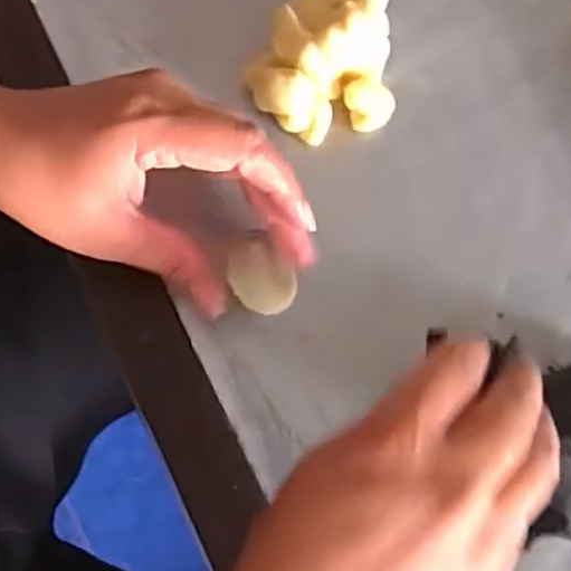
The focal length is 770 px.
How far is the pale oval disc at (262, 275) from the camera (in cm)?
36.1
